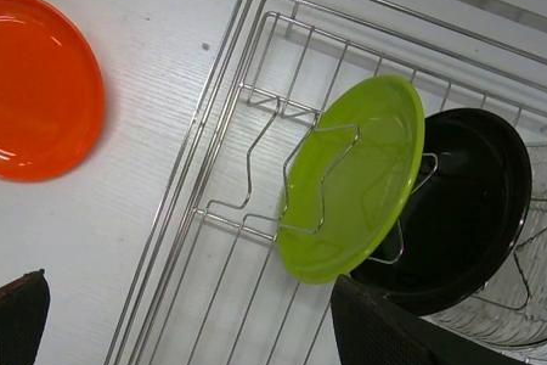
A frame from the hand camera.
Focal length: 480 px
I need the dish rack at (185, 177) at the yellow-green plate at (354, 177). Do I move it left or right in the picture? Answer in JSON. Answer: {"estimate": "right"}
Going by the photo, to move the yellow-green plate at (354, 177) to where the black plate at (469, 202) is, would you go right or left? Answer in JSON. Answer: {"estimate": "right"}
